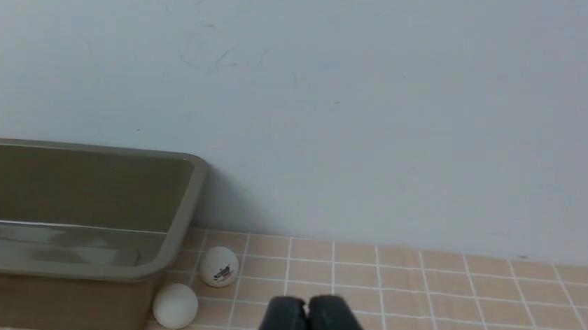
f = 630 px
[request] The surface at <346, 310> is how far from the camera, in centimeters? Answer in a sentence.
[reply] The distance between the lens and the surface at <346, 310> is 10.8cm.
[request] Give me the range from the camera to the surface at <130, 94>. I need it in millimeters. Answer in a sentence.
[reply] The estimated depth of the surface at <130, 94> from the camera is 667mm.
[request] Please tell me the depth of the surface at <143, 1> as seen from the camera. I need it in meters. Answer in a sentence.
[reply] The distance between the lens and the surface at <143, 1> is 0.621m.
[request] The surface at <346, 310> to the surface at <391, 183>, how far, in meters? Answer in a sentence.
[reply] In the real scene, the surface at <346, 310> and the surface at <391, 183> are separated by 0.584m, point to point.
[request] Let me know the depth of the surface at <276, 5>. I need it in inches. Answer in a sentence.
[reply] The surface at <276, 5> is at a depth of 24.0in.
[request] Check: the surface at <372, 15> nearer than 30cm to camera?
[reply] nope
